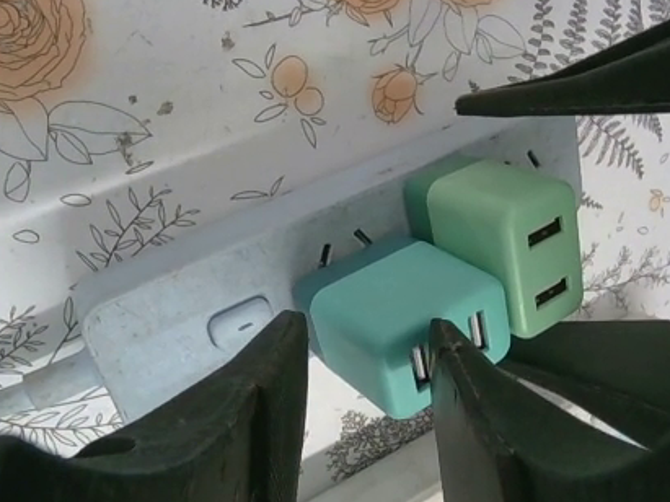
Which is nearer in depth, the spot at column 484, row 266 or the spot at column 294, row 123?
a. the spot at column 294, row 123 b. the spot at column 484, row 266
b. the spot at column 484, row 266
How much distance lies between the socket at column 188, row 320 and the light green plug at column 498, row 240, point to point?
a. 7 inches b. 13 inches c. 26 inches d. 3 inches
d. 3 inches
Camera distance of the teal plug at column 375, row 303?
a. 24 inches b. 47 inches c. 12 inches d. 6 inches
d. 6 inches
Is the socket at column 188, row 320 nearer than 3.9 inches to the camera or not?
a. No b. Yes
a. No
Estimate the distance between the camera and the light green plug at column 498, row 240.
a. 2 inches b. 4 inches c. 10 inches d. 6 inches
d. 6 inches
